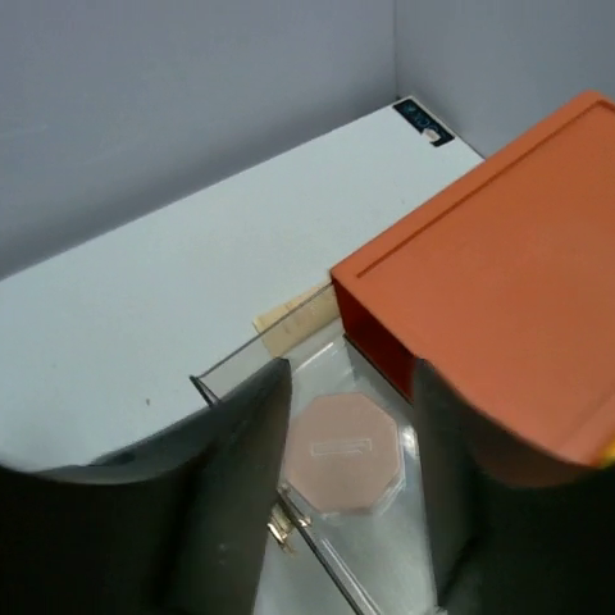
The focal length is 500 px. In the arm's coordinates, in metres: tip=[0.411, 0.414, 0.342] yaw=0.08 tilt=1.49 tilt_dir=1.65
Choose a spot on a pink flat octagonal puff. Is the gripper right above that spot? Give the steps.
Pink flat octagonal puff: at (344, 451)
Spot straight below the gripper: (363, 490)
Gap right in the picture: about -0.010 m
Gap up in the picture: about 0.021 m
Picture right, in the arm's axes = (cos(yaw), sin(yaw)) = (cos(0.08), sin(0.08)) = (0.997, 0.080)
Picture up, in the arm's axes = (-sin(yaw), cos(yaw)) = (-0.080, 0.997)
Move = gap right * picture right + gap up * picture up = -0.010 * (0.997, 0.080) + 0.021 * (-0.080, 0.997) = (-0.012, 0.020) m
Goal = tip + move = (0.411, 0.414) + (-0.012, 0.020) = (0.399, 0.434) m
Length of the move = sqrt((-0.012)^2 + 0.020^2) = 0.023 m
Lined up (within 0.02 m)? 0.023 >= 0.02, so no
